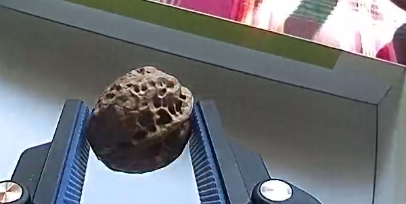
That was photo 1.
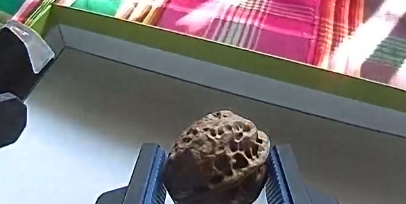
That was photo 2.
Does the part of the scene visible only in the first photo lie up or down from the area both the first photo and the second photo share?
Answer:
down
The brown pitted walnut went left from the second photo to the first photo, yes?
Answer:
yes
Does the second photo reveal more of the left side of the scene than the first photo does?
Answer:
yes
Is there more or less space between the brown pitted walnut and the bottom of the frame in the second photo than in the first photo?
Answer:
less
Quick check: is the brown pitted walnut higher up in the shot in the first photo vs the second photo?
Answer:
yes
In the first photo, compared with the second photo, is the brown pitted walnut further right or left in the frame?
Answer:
left
